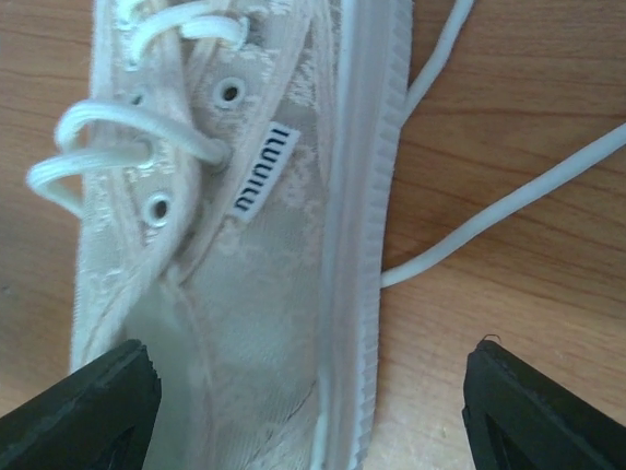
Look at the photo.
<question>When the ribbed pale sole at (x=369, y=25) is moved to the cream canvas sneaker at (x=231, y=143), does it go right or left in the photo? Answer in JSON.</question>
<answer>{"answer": "left"}</answer>
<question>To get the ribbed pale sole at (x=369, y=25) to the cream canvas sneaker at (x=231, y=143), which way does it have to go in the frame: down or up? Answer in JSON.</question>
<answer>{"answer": "down"}</answer>
